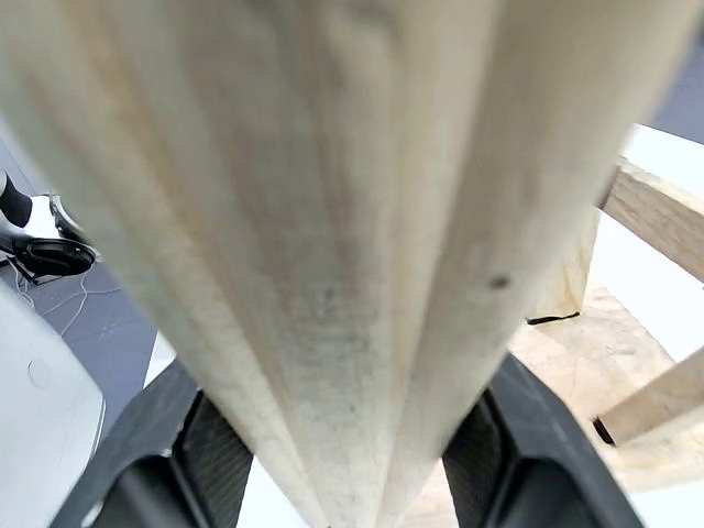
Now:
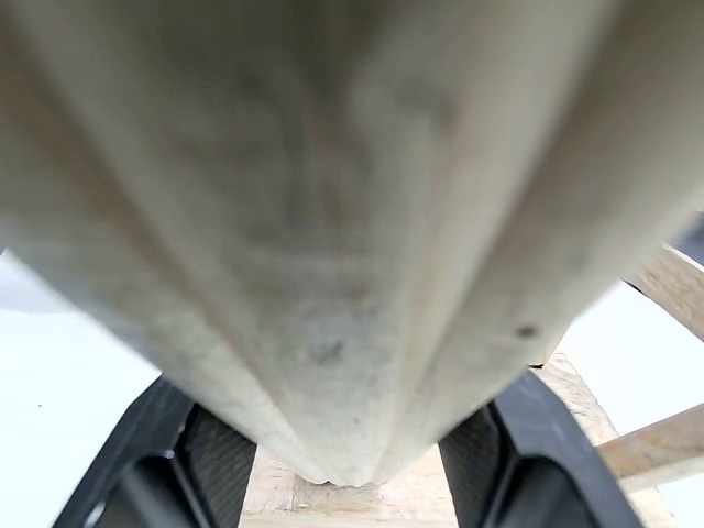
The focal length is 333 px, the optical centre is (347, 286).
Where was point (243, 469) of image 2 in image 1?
on the gripper
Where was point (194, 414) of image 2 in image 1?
on the gripper
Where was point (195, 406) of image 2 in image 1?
on the gripper
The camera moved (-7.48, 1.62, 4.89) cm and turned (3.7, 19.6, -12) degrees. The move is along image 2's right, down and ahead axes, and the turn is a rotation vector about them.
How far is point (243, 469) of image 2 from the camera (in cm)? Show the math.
In image 1: it moves with the camera, so can't triangulate
Depth ≈ 7.6 cm
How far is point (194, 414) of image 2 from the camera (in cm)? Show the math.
In image 1: it moves with the camera, so can't triangulate
Depth ≈ 6.0 cm
